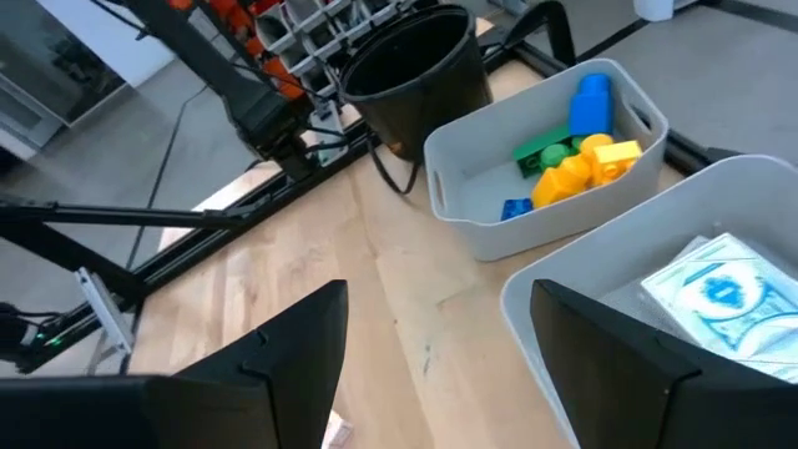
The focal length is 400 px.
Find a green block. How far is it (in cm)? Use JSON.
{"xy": [528, 151], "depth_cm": 41.5}
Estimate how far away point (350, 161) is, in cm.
63.1
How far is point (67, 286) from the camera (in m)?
2.77
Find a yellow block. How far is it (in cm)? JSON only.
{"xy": [616, 156], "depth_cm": 32.2}
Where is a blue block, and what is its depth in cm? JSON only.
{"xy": [591, 101], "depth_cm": 37.2}
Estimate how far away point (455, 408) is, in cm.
33.0
